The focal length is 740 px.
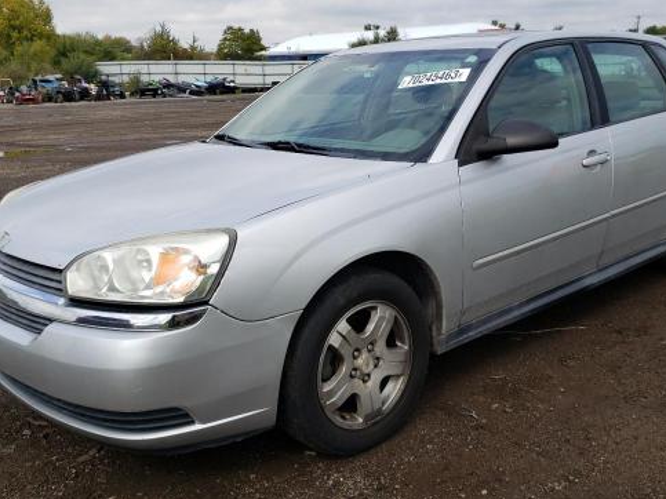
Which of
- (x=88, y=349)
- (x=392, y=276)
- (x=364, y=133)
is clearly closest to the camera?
(x=88, y=349)

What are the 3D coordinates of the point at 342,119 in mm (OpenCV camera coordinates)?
(47, -633, 3569)

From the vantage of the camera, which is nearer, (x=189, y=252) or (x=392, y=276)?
(x=189, y=252)

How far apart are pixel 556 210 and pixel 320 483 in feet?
5.56

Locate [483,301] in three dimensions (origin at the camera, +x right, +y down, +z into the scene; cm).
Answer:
(66, 23, 324)

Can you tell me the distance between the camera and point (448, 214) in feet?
9.81

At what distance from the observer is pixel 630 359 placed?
369 centimetres

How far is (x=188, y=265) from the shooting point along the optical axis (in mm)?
2363

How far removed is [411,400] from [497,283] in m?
0.67

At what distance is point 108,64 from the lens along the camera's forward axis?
6497 centimetres

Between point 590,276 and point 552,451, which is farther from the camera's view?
point 590,276

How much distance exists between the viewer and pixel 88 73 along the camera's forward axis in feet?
206

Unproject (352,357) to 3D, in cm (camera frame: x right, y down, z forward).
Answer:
(7, 41, 278)

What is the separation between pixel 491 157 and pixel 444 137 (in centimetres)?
22

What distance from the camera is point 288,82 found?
4337 millimetres

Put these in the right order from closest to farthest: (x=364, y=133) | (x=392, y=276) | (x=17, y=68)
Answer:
(x=392, y=276) → (x=364, y=133) → (x=17, y=68)

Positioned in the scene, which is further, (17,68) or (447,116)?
(17,68)

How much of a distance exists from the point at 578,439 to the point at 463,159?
1.23 meters

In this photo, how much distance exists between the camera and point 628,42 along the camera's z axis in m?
4.40

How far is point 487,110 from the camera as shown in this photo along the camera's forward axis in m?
3.28

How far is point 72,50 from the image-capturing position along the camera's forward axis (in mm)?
74029

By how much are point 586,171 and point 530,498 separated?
5.72 feet

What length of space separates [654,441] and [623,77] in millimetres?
2185
